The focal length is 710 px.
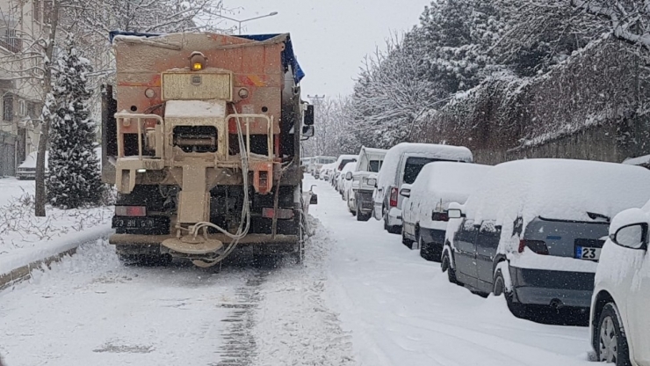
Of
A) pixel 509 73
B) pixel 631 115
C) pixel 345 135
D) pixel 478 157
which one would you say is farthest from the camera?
pixel 345 135

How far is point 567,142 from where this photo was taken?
1648 centimetres

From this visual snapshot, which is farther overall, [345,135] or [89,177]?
[345,135]

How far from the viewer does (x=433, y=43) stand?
39188 millimetres

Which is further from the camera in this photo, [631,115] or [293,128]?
[631,115]

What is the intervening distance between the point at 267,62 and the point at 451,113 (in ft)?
60.5

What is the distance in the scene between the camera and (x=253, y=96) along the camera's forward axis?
9789mm

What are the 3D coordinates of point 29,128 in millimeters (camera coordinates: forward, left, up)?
(37594, 15615, 2854)

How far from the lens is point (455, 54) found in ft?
119

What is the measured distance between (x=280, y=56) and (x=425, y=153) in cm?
626

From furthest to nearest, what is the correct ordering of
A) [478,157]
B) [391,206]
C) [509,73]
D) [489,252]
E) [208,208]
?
[509,73] → [478,157] → [391,206] → [208,208] → [489,252]

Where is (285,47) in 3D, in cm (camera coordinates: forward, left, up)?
(1009, 57, 192)

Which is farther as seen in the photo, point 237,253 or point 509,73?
point 509,73

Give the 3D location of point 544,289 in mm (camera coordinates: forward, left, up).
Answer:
(6562, -2021, -976)

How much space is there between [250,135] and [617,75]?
749cm

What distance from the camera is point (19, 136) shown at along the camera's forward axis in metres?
40.7

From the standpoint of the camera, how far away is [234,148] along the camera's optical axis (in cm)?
981

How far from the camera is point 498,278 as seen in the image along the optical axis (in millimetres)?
7215

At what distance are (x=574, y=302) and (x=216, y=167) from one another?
189 inches

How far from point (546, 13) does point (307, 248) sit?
5.91m

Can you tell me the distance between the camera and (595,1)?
11.3 metres

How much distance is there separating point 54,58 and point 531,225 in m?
14.6

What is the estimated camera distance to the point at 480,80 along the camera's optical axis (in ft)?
113
